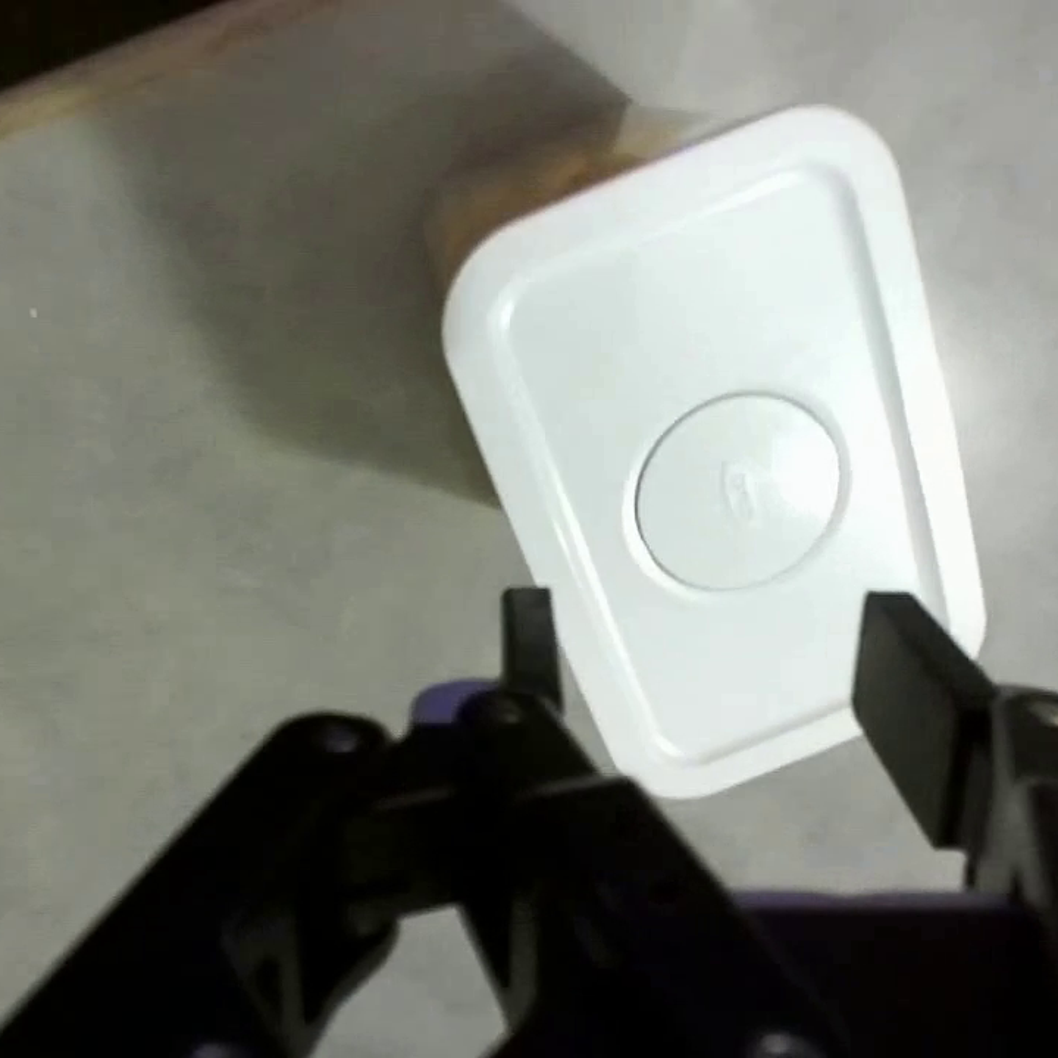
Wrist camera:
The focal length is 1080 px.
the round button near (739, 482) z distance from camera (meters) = 0.252
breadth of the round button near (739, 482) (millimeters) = 49
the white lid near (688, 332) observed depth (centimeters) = 23.5
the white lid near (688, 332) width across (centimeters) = 10.5
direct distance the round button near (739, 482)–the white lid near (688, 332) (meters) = 0.039
